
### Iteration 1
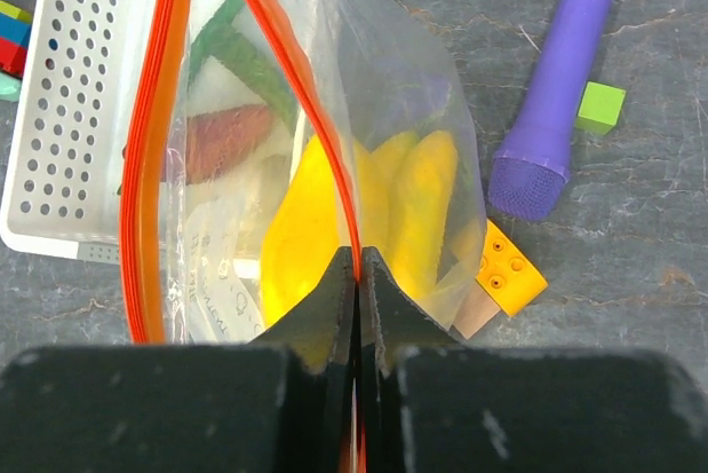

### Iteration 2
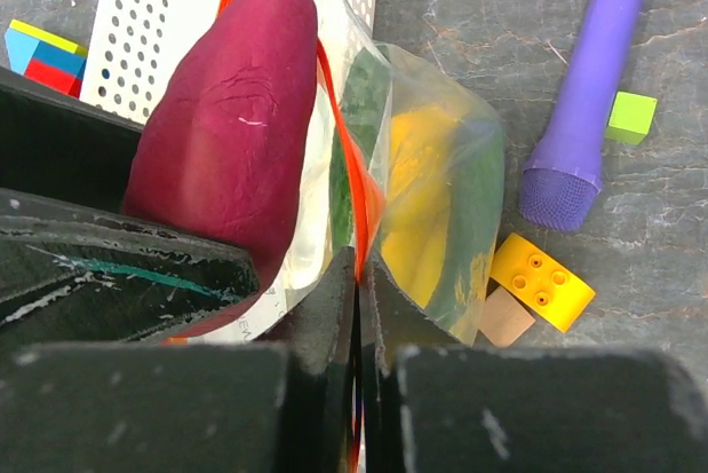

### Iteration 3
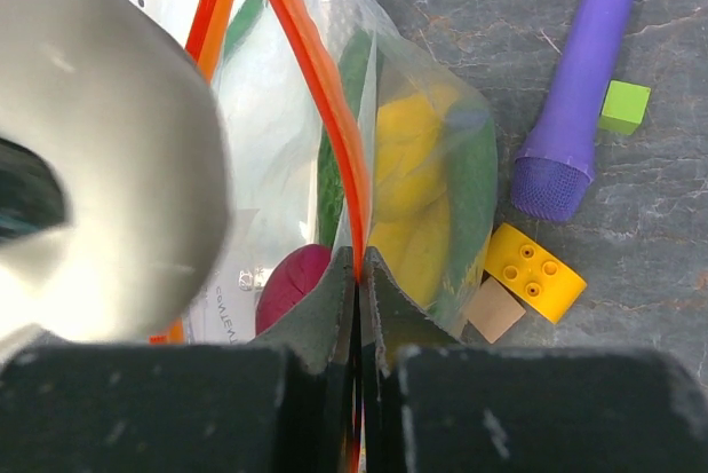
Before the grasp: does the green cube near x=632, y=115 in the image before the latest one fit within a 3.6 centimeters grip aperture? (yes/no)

yes

